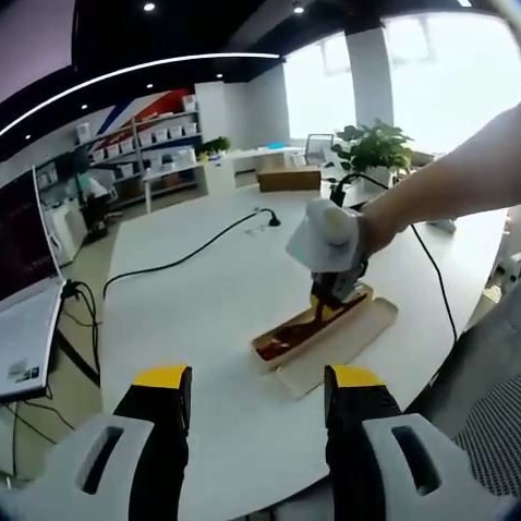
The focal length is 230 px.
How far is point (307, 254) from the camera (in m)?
0.238
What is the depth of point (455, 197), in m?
0.183
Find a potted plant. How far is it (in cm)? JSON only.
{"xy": [375, 150], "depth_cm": 89.1}
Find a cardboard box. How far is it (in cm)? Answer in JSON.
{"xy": [302, 178], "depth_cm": 103.2}
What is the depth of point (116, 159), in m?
4.006
